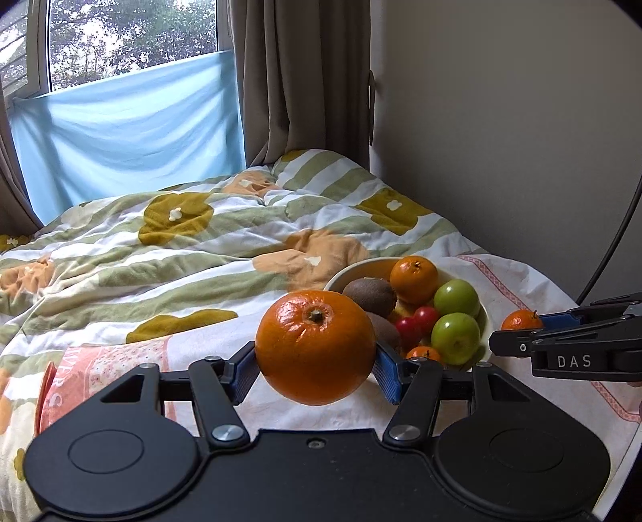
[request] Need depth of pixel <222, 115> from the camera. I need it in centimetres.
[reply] roughly 119.5 centimetres
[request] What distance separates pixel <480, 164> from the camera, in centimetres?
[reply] roughly 83.9 centimetres
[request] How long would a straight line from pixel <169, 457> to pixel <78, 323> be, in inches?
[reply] roughly 29.3 inches
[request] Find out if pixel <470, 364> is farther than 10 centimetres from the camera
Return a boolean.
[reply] true
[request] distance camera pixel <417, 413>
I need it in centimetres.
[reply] roughly 6.9 centimetres
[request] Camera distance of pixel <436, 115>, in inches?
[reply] roughly 36.8 inches
